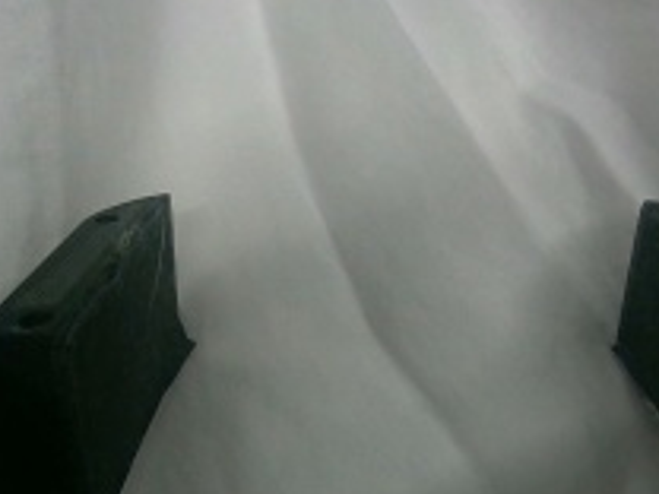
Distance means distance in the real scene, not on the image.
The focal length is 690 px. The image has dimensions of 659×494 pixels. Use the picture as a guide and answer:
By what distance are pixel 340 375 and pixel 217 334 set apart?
0.077 feet

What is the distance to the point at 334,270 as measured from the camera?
127mm

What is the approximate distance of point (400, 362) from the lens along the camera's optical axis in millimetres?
114

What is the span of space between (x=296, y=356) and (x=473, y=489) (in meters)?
0.035

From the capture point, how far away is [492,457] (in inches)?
3.94

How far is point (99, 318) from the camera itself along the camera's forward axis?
0.076 m

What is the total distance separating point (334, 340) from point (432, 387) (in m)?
0.019

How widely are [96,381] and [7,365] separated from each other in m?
0.010

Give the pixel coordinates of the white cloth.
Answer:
[365, 83]

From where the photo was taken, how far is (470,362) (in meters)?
0.111

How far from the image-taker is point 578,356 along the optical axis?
11.0cm

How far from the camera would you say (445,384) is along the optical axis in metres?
0.109

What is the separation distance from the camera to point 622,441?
97mm

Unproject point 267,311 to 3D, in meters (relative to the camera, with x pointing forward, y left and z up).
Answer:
(0.123, 0.011, -0.011)

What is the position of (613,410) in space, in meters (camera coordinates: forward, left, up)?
(0.102, -0.042, -0.024)
